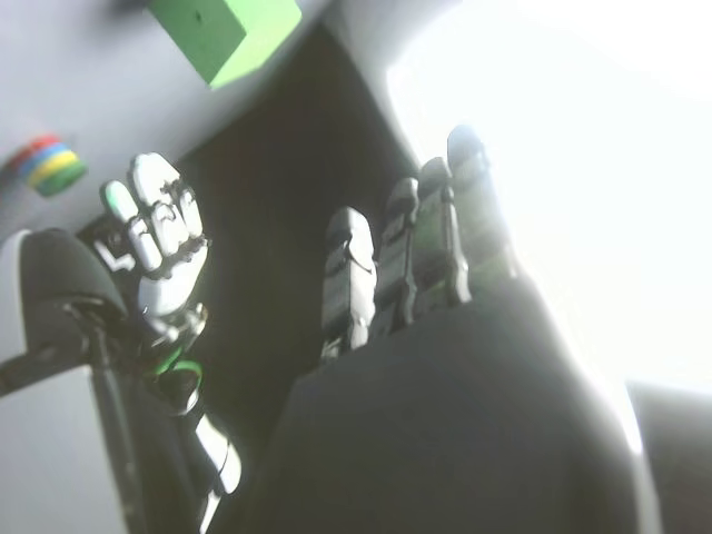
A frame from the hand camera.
- camera proximity pixel (203, 19) vs pixel (30, 169): pixel (203, 19)
- 3D distance between pixel (203, 19) and pixel (30, 169): 0.207 meters
